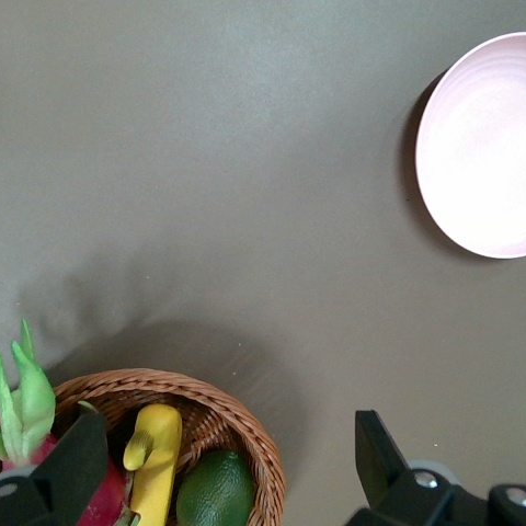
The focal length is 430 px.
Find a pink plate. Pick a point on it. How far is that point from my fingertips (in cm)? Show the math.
Where the fingertips would meet: at (231, 419), depth ≈ 16.4 cm
Pink plate: at (515, 143), depth ≈ 39.9 cm
Forward = object depth - fingertip depth = 39.9 - 16.4 = 23.5 cm
Right of the fingertips ≈ 25.5 cm
Down from the fingertips ≈ -17.6 cm
Total distance = √(forward² + right² + down²) = √(23.5² + 25.5² + (-17.6)²) = 38.9 cm
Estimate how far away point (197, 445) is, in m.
0.40
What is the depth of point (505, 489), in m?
0.10
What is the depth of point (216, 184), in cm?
36.9
